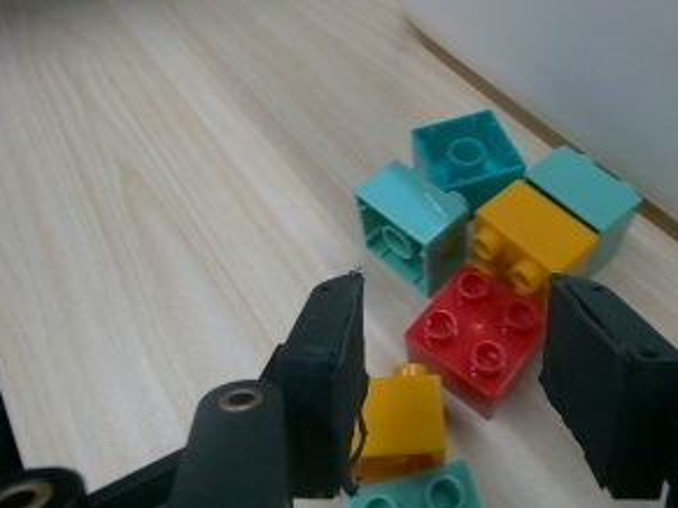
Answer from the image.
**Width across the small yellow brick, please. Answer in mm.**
19

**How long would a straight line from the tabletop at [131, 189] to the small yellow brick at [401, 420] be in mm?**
158

